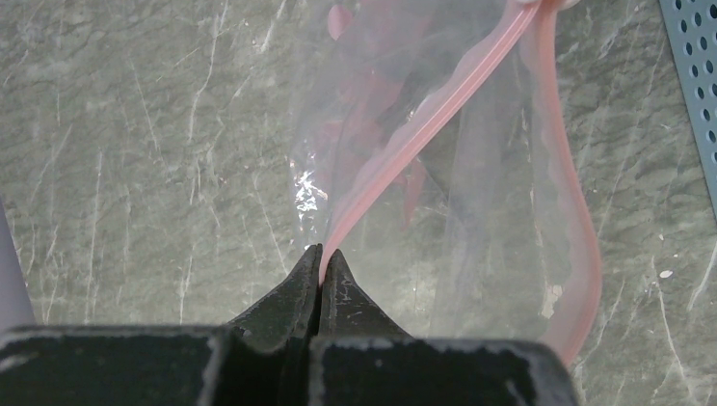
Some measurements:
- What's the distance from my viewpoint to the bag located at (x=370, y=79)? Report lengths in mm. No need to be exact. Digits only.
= 328
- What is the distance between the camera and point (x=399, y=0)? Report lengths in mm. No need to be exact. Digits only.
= 318
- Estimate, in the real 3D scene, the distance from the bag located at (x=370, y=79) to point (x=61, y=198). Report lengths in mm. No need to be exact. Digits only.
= 325
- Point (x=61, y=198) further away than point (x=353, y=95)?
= yes
